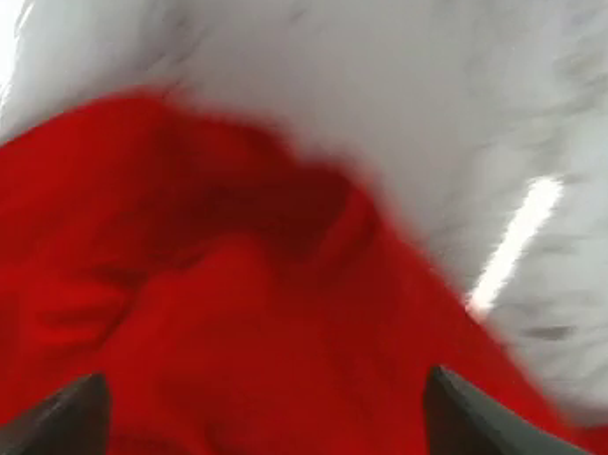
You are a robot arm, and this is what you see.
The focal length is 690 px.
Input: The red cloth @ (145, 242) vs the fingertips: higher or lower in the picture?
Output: Higher
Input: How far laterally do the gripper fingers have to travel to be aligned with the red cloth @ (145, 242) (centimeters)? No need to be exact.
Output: Left: 5 cm
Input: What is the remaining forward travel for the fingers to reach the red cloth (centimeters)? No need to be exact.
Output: 11 cm
